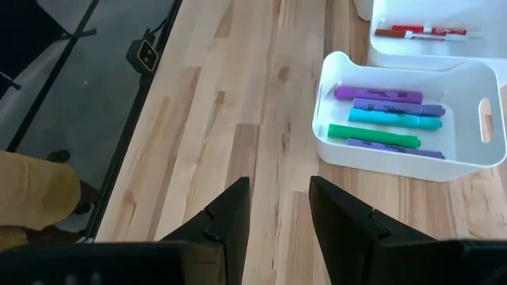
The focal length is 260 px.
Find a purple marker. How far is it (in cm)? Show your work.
Pixel: (345, 92)
Edge pixels: (334, 92), (421, 97)
Apparent size = √((421 − 334)² + (97 − 92)²) = 87 px
Actual size ≈ 11.8 cm
Depth = focal length × actual size / apparent size = 260 × 11.8 / 87 = 35.3 cm
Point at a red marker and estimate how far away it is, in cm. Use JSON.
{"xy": [417, 28], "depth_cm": 41.6}
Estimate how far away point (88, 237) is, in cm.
37.4
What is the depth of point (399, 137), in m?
0.34
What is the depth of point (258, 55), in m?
0.47
